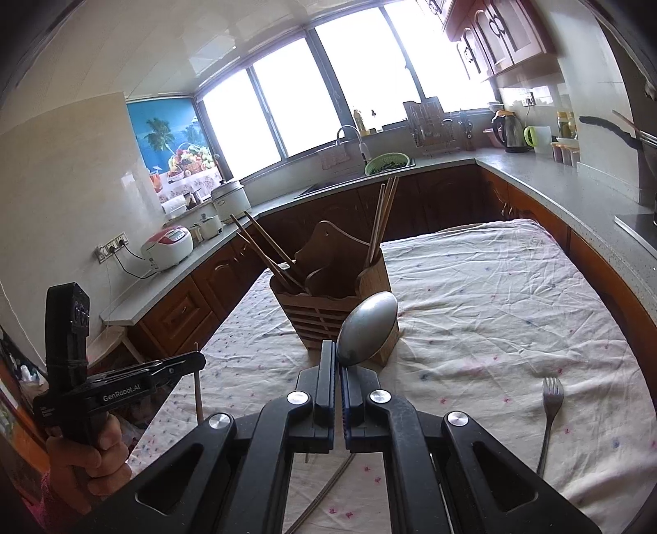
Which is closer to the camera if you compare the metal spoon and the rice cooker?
metal spoon
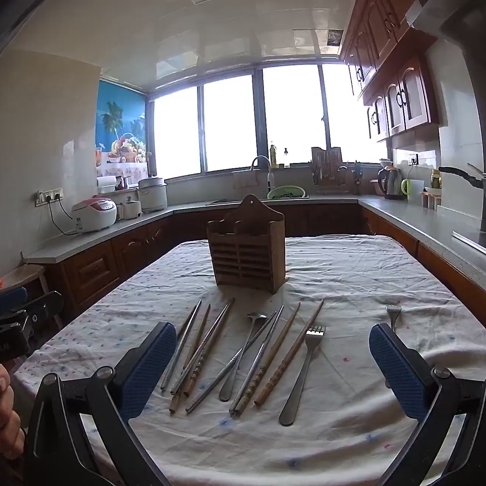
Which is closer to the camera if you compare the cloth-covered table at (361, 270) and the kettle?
cloth-covered table
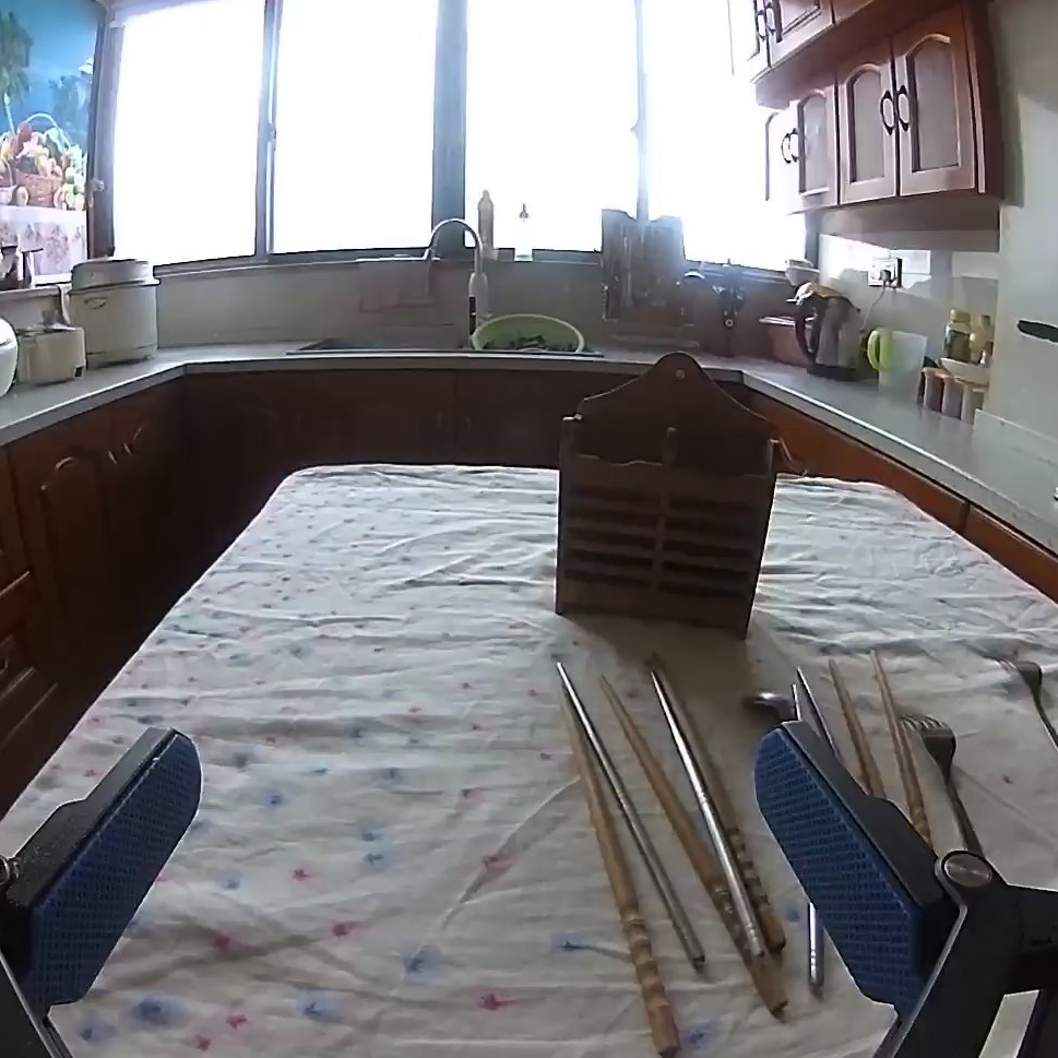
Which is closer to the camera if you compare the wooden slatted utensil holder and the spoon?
spoon
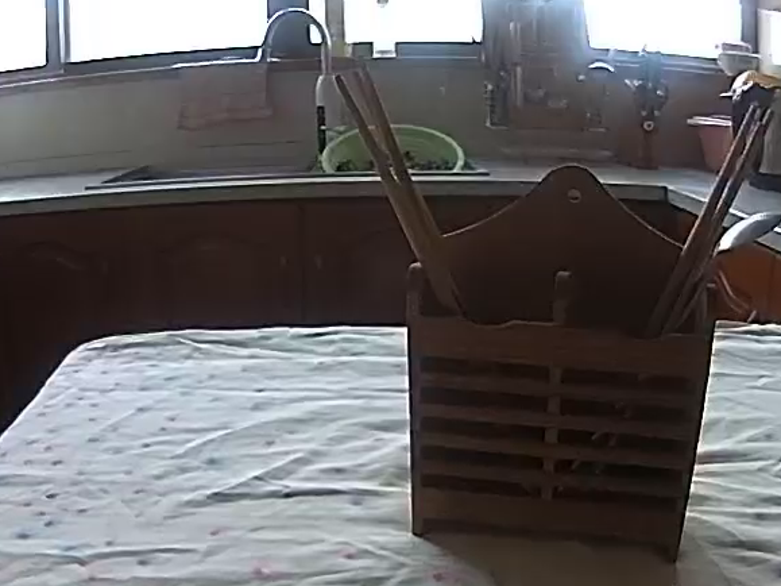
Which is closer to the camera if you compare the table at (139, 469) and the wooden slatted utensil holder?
wooden slatted utensil holder
